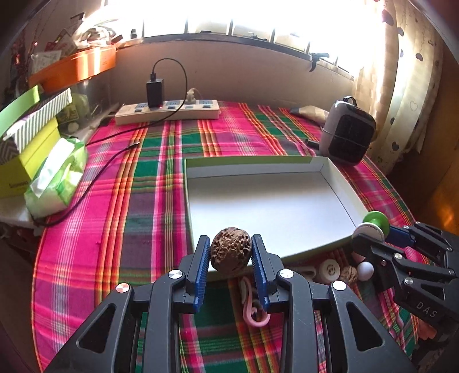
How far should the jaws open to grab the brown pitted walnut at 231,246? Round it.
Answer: Somewhere near 1 inch.
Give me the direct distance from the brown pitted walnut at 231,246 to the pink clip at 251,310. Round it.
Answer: Roughly 3 inches.
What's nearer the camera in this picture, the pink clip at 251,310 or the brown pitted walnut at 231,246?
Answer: The nearer one is the brown pitted walnut.
